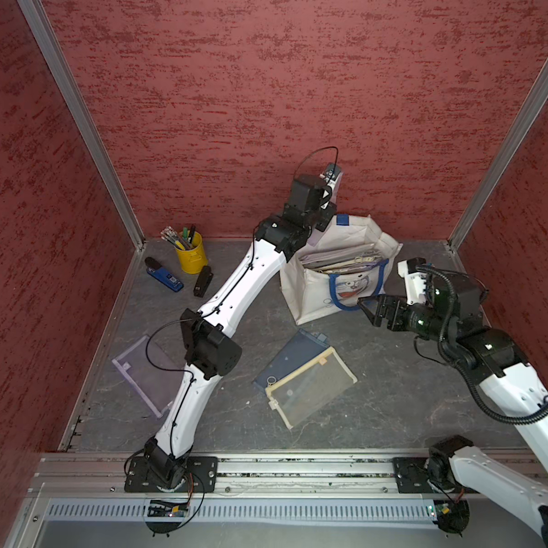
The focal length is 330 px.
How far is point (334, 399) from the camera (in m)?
0.865
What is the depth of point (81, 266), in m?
0.916
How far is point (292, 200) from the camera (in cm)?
63.0
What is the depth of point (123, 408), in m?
0.846
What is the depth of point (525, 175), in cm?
91.8
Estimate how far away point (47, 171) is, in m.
0.787
